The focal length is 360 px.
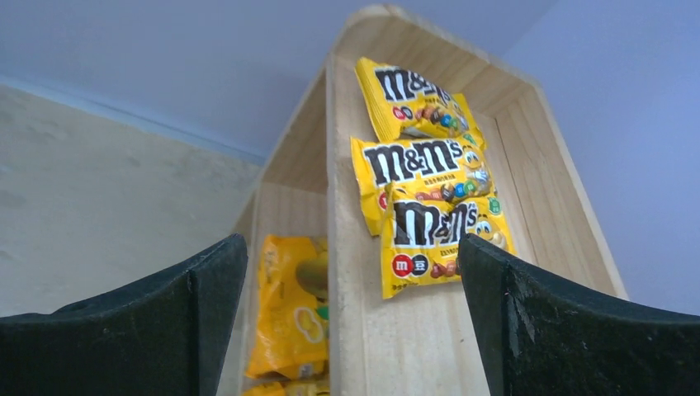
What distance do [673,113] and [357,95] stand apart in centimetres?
28.0

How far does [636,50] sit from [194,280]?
44.8 centimetres

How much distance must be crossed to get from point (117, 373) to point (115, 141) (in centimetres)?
66.1

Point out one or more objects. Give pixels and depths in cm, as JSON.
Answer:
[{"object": "orange bags", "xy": [289, 322], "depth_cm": 32.8}]

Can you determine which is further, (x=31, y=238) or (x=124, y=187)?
(x=124, y=187)

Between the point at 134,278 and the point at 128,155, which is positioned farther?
the point at 128,155

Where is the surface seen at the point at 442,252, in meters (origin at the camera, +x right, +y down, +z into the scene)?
(0.052, 0.030, 0.219)

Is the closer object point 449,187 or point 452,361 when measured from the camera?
point 452,361

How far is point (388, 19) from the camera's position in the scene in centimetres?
26.8

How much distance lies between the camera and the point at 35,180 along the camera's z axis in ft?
1.700

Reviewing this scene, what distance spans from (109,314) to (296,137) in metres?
0.330

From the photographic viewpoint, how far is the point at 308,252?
35.7 centimetres

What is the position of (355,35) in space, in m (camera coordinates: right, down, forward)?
(-0.001, -0.131, 0.277)

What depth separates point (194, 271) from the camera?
0.101 m

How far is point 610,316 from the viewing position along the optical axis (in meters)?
0.063

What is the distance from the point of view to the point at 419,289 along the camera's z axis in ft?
0.732

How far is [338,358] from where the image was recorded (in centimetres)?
18.2

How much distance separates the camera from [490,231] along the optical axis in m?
0.251
